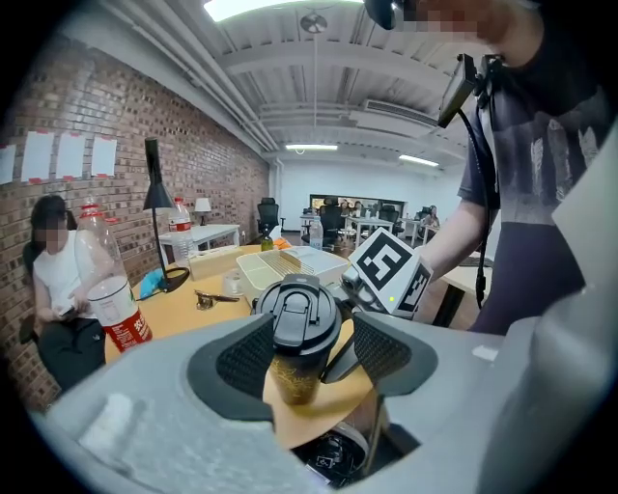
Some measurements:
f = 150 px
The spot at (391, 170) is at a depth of 410.6 cm.
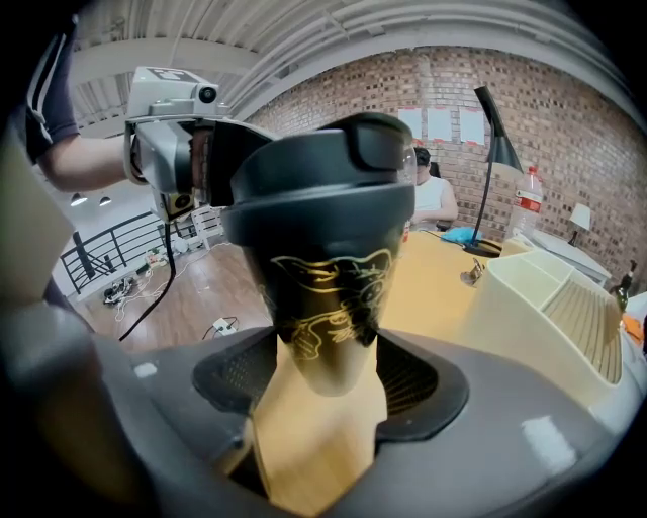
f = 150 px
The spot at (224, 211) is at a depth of 6.1 cm.
